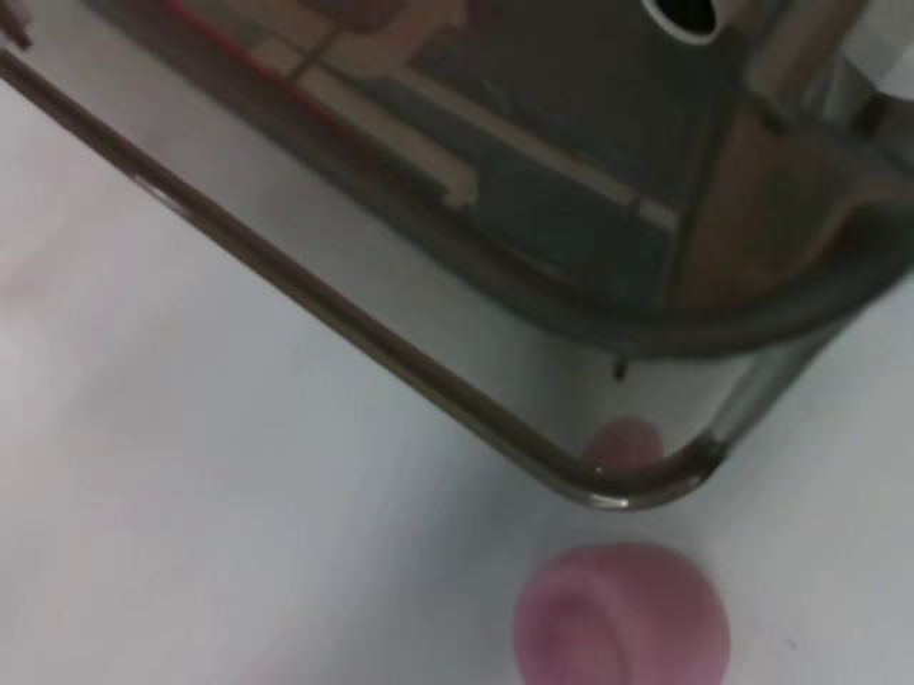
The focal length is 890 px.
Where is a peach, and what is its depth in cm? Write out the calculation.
Position in the image: (621, 625)
Edges: (516, 613), (724, 613)
Size in pixels = 724 - 516 = 208 px
Actual size ≈ 7.2 cm
Depth = focal length · actual size / size in pixels = 890 · 7.2 / 208 = 30.8 cm
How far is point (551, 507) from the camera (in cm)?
33.1
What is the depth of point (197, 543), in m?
0.342
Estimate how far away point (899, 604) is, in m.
0.307
